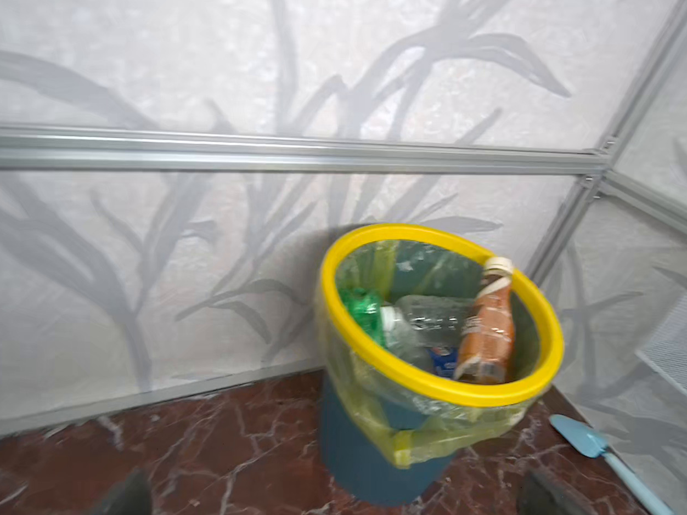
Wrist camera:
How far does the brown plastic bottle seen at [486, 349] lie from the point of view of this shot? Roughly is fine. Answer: About 16 in
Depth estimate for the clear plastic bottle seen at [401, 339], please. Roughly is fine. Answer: About 19 in
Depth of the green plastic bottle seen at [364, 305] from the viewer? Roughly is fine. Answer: About 17 in
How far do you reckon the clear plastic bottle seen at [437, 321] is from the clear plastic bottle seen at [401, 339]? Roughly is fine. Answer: About 2 in
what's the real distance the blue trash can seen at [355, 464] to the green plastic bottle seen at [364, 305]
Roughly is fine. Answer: About 8 in
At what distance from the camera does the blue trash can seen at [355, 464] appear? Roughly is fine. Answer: About 19 in
